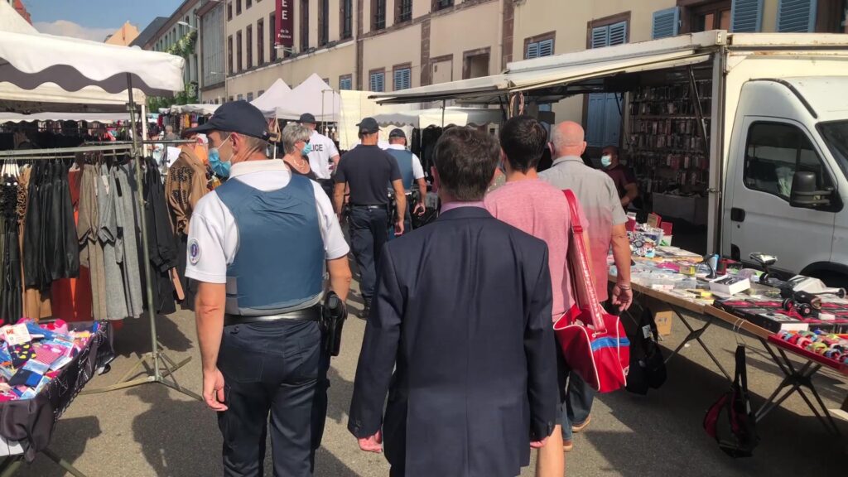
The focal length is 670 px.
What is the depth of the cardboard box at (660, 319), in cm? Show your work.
Opposite edges: (653, 298), (668, 336)
Physical size ≈ 32.8 cm
Size in the image = √((668 − 653)² + (336 − 298)²) = 41 px
Depth = focal length × physical size / size in the image = 670 × 32.8 / 41 = 536.0 cm
